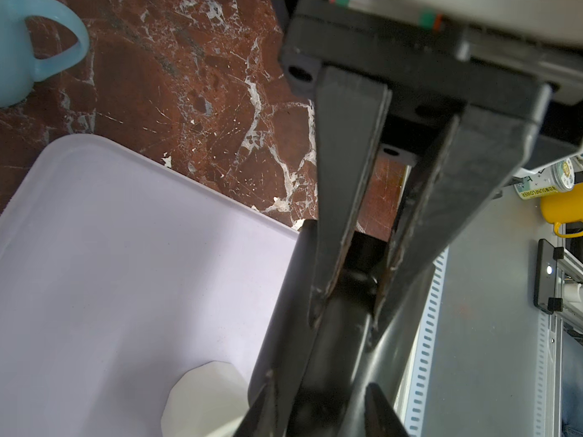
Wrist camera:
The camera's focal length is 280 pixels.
| gripper move to the mug located at (335, 377) (L/R, U/D, F/B) | Right 0.4 cm, up 0.9 cm and back 0.0 cm |
